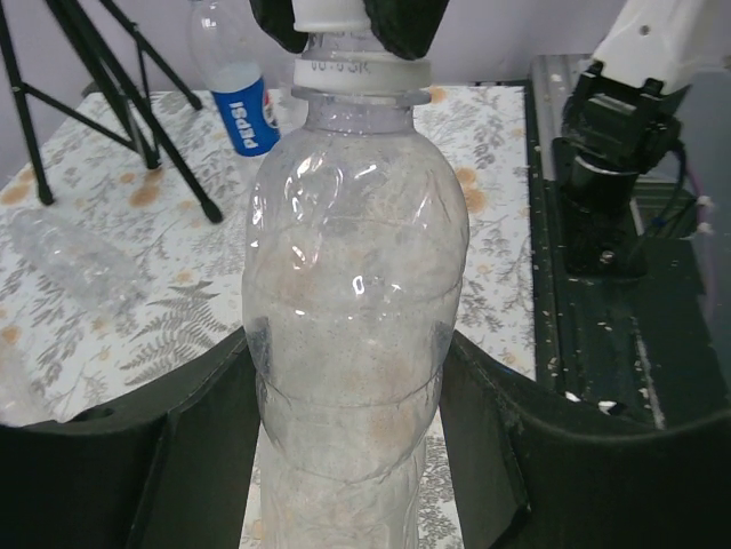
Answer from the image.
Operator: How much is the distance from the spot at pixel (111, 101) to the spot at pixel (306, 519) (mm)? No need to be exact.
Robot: Approximately 549 mm.
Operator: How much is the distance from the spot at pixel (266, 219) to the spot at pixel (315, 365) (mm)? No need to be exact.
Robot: Approximately 35 mm.
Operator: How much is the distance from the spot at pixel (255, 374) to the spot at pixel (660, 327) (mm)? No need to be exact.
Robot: Approximately 386 mm.
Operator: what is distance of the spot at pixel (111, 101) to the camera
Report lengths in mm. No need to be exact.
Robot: Approximately 515 mm.
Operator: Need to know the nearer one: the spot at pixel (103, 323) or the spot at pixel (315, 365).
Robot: The spot at pixel (315, 365).
